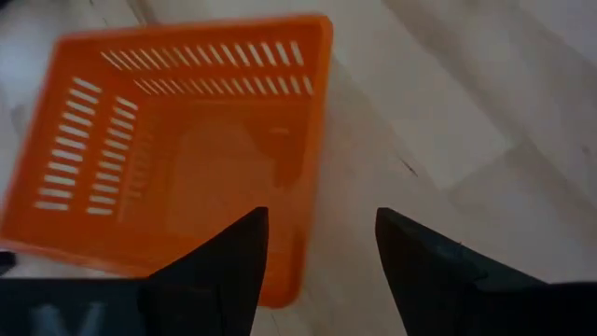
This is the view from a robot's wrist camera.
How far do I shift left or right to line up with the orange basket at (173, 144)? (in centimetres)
9.4 to the left
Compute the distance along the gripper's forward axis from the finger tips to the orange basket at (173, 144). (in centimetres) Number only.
9.4
